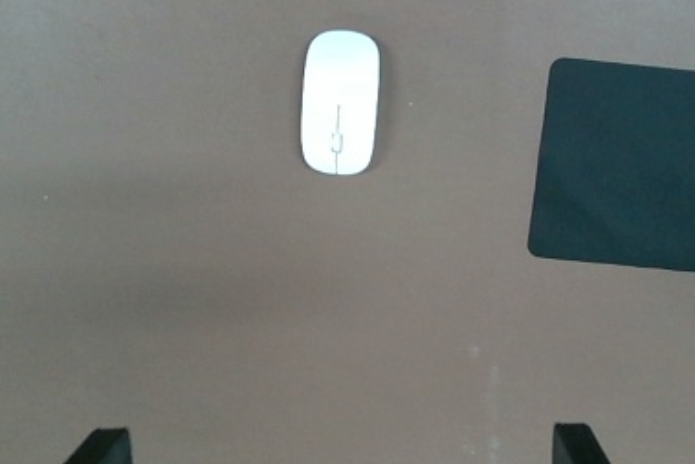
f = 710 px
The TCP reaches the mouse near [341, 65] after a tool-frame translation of 0.028 m to the left, 0.108 m up and 0.397 m forward.
